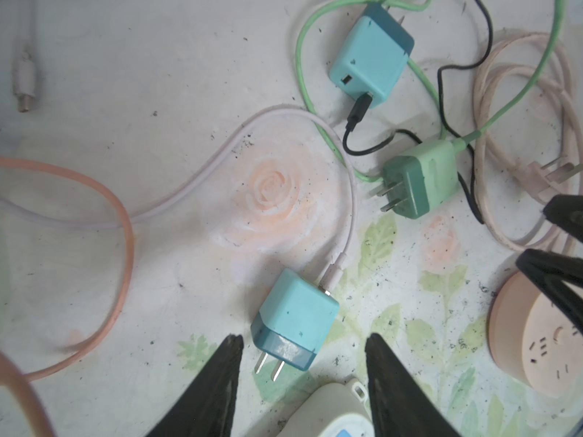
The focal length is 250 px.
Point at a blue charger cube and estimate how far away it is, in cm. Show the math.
Position in the image: (377, 47)
Opposite edges: (346, 38), (401, 72)
Size in pixels = √((401 − 346)² + (72 − 38)²) = 65 px
Actual size ≈ 4.2 cm
Depth = focal length × actual size ÷ size in pixels = 250 × 4.2 ÷ 65 = 16.2 cm
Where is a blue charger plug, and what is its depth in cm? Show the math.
Position in the image: (297, 313)
Opposite edges: (258, 311), (320, 349)
Size in pixels = √((320 − 258)² + (349 − 311)²) = 73 px
Actual size ≈ 4.5 cm
Depth = focal length × actual size ÷ size in pixels = 250 × 4.5 ÷ 73 = 15.4 cm
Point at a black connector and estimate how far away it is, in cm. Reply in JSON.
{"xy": [362, 103], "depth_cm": 16.7}
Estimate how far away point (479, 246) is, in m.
0.227
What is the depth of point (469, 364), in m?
0.231
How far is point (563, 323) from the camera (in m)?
0.225
